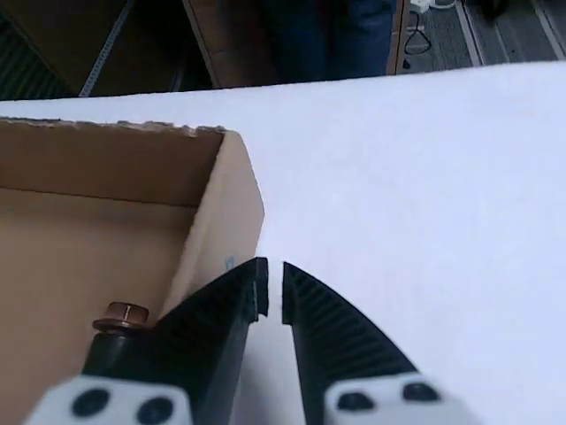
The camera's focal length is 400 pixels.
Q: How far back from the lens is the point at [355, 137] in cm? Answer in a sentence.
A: The image puts the point at [355, 137] at a depth of 23.4 cm.
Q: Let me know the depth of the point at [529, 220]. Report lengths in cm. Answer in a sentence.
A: Measured from the camera, the point at [529, 220] is 19.4 cm away.
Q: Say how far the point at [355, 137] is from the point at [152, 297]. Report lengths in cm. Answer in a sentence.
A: The vector from the point at [355, 137] to the point at [152, 297] has a length of 14.1 cm.
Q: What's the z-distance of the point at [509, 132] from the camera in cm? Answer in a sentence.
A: From the look of it, the point at [509, 132] is 22.1 cm from the camera.
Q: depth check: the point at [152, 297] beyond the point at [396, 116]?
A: no
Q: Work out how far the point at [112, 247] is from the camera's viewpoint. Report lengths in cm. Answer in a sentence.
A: The point at [112, 247] lies at roughly 21.2 cm from the camera.
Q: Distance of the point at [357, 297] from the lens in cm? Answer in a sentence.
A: From the viewpoint of this photo, the point at [357, 297] is 18.5 cm away.
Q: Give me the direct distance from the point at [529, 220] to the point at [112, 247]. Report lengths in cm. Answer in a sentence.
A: distance from the point at [529, 220] to the point at [112, 247] is roughly 21.1 cm
